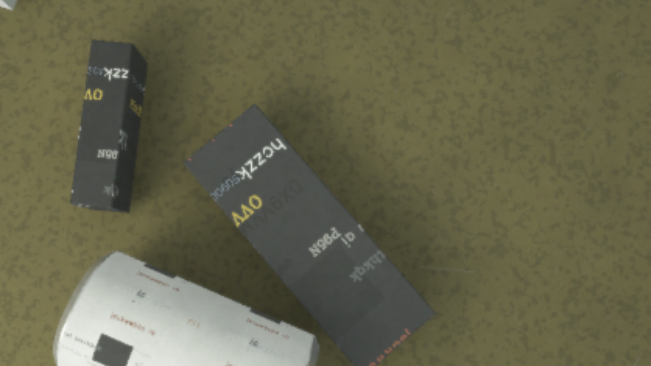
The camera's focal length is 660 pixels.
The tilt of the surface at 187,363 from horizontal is 1°.
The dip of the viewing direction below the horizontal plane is 82°.
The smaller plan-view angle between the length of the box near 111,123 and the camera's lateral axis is 85°.
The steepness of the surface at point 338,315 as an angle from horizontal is 0°.
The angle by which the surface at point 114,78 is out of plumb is 90°.
